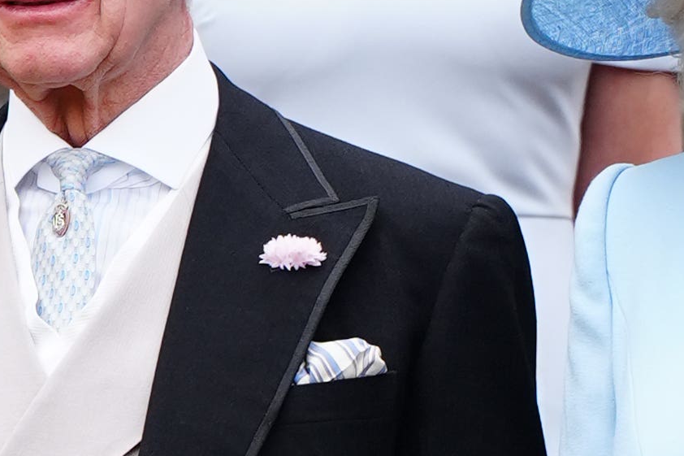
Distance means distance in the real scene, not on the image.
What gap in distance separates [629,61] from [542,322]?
0.61 meters

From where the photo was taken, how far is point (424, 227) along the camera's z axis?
16.9 feet

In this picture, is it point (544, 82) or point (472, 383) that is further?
point (544, 82)

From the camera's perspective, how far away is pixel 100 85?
17.0 ft

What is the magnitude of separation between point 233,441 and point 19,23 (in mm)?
528

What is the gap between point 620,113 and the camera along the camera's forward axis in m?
6.56

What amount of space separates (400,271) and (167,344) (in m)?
0.31

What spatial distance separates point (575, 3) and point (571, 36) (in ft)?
0.37

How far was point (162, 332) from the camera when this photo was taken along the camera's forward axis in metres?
4.99

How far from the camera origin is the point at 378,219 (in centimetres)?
516

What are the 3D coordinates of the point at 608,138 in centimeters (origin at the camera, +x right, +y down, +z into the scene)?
(37, -12, 657)

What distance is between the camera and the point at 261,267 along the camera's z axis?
5024 mm

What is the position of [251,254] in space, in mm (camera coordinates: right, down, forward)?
(-96, 28, 5035)

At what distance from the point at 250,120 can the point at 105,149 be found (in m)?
0.20

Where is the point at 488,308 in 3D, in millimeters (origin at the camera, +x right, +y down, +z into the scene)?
(158, 86, 5123)

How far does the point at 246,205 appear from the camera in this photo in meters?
5.12

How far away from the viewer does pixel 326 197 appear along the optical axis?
5174 mm

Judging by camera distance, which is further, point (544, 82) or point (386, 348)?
point (544, 82)

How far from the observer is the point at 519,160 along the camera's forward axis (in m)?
6.24

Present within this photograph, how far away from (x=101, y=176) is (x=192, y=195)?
0.12 metres

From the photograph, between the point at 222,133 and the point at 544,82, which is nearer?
the point at 222,133
